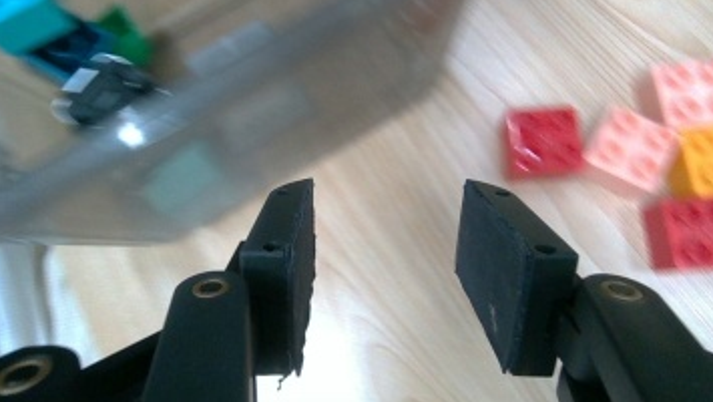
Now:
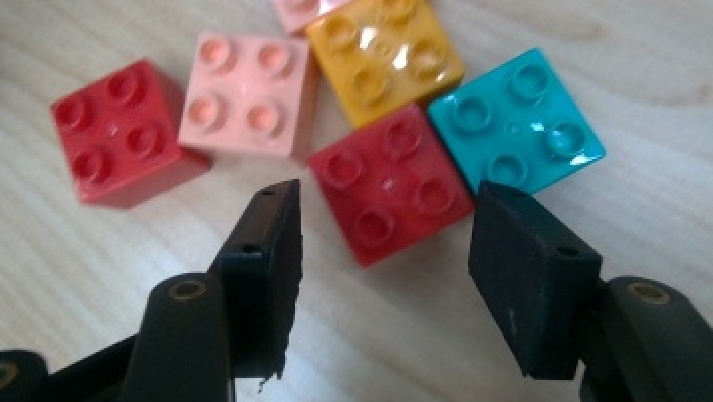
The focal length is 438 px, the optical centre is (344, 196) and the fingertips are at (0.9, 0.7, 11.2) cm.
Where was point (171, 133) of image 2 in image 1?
[577, 155]
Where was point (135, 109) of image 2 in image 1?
[560, 133]
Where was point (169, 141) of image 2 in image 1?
[574, 159]
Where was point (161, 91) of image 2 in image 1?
[578, 128]
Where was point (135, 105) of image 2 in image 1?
[562, 131]
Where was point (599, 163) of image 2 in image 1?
out of view
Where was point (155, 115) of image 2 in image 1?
[573, 141]
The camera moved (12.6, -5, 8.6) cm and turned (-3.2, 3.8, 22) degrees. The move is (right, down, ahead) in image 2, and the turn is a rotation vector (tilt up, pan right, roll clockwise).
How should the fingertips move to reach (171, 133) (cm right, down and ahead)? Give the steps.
In image 1: (577, 155)
Lens distortion: small
Without the rotation = (577, 155) rotated by (3.2, -3.8, -22) degrees = (508, 55)
Parallax in x = 508 - 171 = 337 px
Pixels from centre = 508 - 344 = 164 px
Depth = (focal length · move right - pixels from centre · move ahead) / parallax = (438 · 12.6 - 164 · 8.6) / 337 = (5518.8 - 1410.4) / 337 = 4108.4 / 337 = 12.2 cm
Right of the camera = (x - centre x) · depth / focal length = (171 - 344) · 12.2 / 438 = -4.8 cm
Down from the camera = (y - centre y) · depth / focal length = (133 - 196) · 12.2 / 438 = -1.8 cm
Offset = (right, down, depth) - fingertips = (-4.8, -1.8, 12.2) - (0.9, 0.7, 11.2) = (-5.7, -2.5, 1.0) cm
If I closed now, would that point be between the fingertips? no
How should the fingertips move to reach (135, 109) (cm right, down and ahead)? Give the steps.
In image 1: (560, 133)
Lens distortion: small
Without the rotation = (560, 133) rotated by (3.2, -3.8, -22) degrees = (486, 40)
Parallax in x = 486 - 135 = 351 px
Pixels from centre = 486 - 344 = 142 px
Depth = (focal length · move right - pixels from centre · move ahead) / parallax = (438 · 12.6 - 142 · 8.6) / 351 = (5518.8 - 1221.2) / 351 = 4297.6 / 351 = 12.2 cm
Right of the camera = (x - centre x) · depth / focal length = (135 - 344) · 12.2 / 438 = -5.8 cm
Down from the camera = (y - centre y) · depth / focal length = (109 - 196) · 12.2 / 438 = -2.4 cm
Offset = (right, down, depth) - fingertips = (-5.8, -2.4, 12.2) - (0.9, 0.7, 11.2) = (-6.7, -3.1, 1.0) cm
If I closed now, would that point be between the fingertips? no
